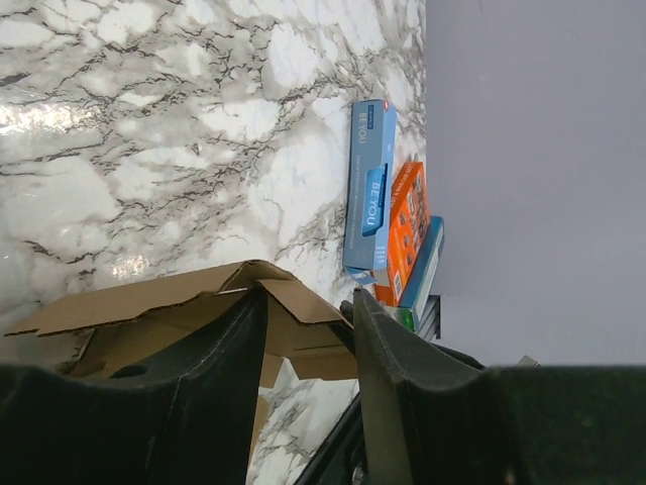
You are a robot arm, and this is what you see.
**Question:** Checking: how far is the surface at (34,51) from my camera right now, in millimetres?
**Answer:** Roughly 141 mm.

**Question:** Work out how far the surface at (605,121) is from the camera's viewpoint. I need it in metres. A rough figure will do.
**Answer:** The depth is 0.55 m.

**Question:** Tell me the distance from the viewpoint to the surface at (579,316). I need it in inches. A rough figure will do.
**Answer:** 25 in.

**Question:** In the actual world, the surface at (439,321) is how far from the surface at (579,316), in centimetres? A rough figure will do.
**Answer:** It comes to 24 cm.

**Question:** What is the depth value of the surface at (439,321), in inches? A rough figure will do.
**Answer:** Somewhere near 30 in.

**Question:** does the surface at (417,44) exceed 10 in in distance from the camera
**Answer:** yes

